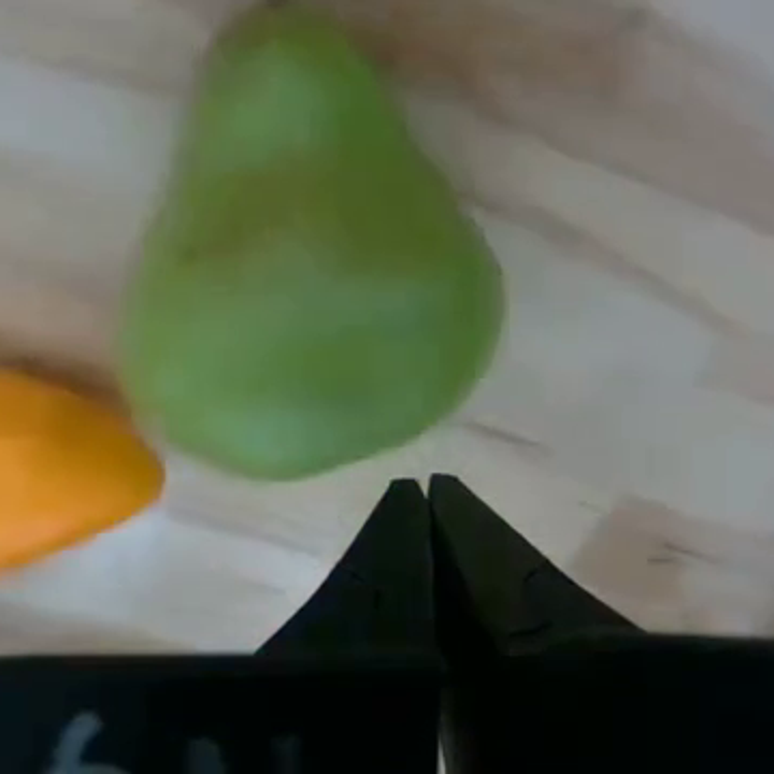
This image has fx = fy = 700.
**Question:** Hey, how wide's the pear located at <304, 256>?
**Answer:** It measures about 2.6 in.

